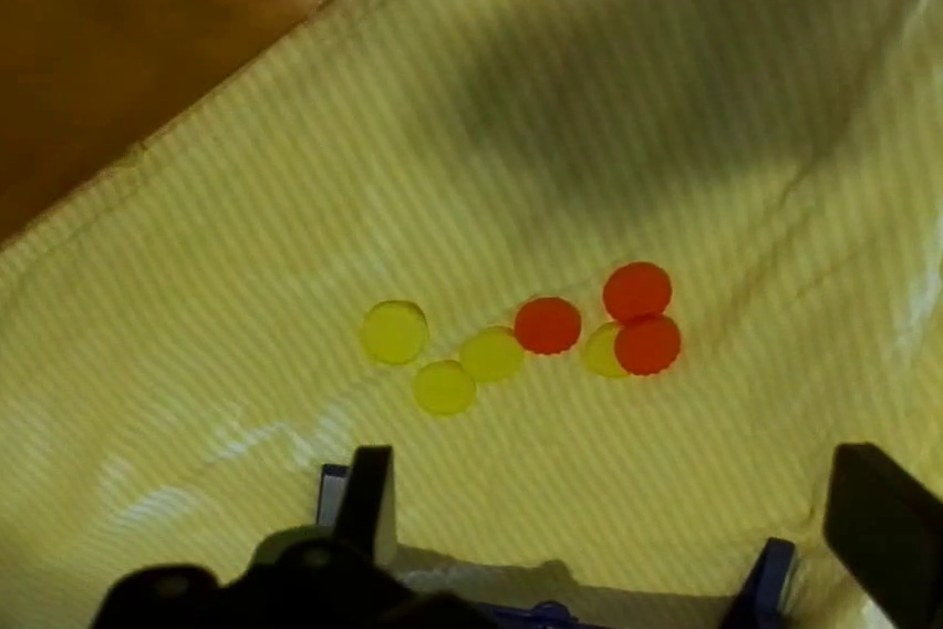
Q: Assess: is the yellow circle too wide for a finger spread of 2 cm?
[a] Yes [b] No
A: [a] Yes
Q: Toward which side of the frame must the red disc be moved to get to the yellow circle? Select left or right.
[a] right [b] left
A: [b] left
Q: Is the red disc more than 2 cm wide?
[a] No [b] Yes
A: [b] Yes
